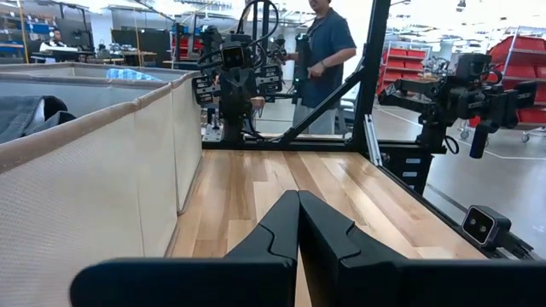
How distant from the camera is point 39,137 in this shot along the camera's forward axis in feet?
0.408

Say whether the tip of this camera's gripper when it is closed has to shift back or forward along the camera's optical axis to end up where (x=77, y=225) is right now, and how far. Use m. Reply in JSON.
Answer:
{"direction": "forward", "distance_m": 0.047}

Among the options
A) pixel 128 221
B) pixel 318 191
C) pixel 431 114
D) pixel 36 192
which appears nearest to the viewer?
pixel 36 192

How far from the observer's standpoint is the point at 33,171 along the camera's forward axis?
122 mm

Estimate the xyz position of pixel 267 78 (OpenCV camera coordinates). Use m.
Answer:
(-0.017, -0.169, 0.599)

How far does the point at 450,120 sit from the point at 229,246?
72.9cm

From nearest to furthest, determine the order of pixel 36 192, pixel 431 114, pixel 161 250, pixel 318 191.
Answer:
pixel 36 192
pixel 161 250
pixel 318 191
pixel 431 114

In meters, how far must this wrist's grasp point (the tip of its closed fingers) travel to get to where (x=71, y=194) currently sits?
0.128

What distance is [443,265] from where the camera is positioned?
35mm

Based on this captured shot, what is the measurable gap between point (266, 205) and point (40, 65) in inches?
18.53

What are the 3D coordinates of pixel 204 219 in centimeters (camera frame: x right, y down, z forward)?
(-11.2, 10.1, 43.9)

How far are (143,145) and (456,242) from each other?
450 millimetres

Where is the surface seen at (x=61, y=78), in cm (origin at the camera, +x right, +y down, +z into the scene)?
(-27.2, -9.8, 34.8)

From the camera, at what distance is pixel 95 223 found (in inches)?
6.96

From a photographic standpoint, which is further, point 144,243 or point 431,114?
point 431,114

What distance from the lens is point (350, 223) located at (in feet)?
0.248

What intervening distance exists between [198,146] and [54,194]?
50.4cm

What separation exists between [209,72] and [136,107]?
0.398m

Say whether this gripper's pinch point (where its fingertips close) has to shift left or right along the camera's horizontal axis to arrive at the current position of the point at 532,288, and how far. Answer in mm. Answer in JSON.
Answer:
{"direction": "right", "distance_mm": 23}

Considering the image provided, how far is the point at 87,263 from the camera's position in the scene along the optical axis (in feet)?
0.556

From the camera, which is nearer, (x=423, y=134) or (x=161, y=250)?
(x=161, y=250)

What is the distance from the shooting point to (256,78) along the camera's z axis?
601 millimetres

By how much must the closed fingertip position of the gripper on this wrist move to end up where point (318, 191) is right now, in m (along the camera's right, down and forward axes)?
(0.078, 0.053, 0.450)

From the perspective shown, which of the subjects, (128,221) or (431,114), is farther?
(431,114)

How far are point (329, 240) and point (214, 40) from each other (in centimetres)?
61.9

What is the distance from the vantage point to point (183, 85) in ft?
1.445

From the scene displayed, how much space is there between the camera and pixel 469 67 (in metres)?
0.696
